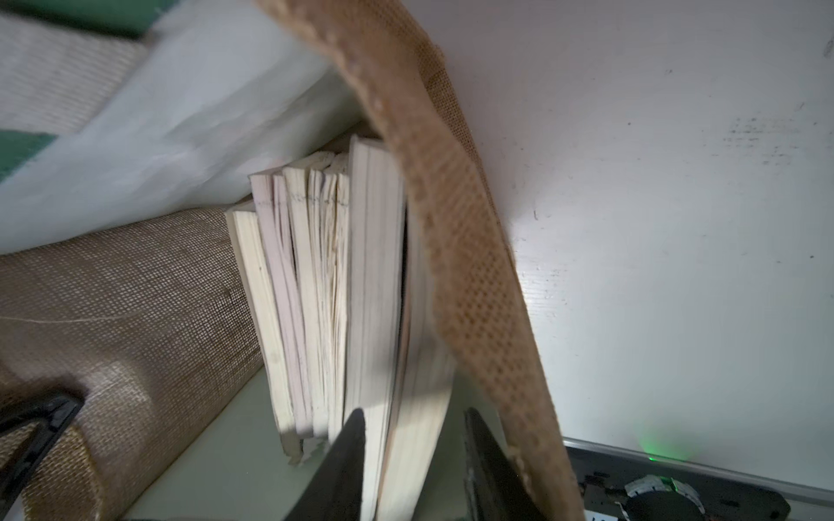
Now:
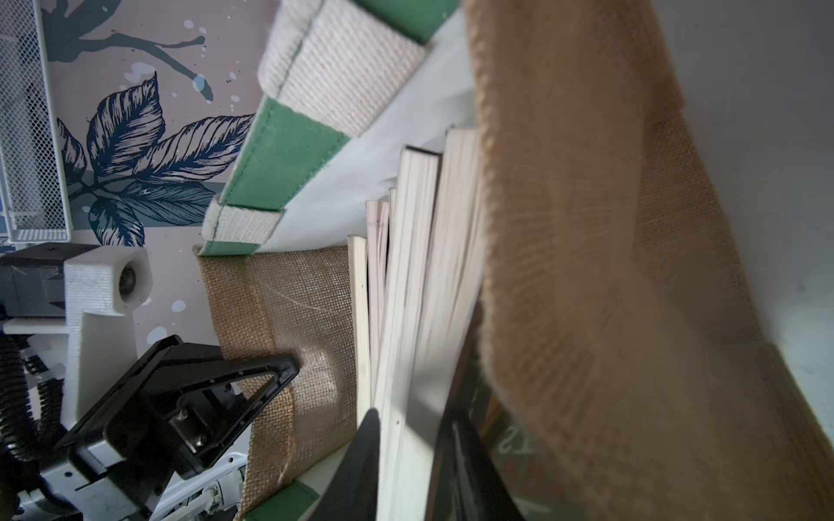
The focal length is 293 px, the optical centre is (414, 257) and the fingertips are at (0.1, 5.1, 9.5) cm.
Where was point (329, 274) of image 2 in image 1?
[95, 269]
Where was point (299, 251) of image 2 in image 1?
[27, 250]
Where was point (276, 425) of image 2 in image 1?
[67, 478]
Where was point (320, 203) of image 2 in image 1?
[41, 194]
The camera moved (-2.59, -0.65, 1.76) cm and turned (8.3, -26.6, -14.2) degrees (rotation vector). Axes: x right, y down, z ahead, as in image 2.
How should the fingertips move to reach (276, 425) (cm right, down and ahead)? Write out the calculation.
Same point in image 1: (67, 478)
Lens distortion: small, but non-square pixels can throw off triangulation
Depth ≈ 21.8 cm
Right of the camera ≈ -10.3 cm
Down from the camera ≈ 11.7 cm
Offset = (right, down, depth) - fingertips = (-10.3, 11.7, 21.8) - (0.1, 5.1, 9.5) = (-10.4, 6.6, 12.3) cm
If I closed now, would that point be between the fingertips? no
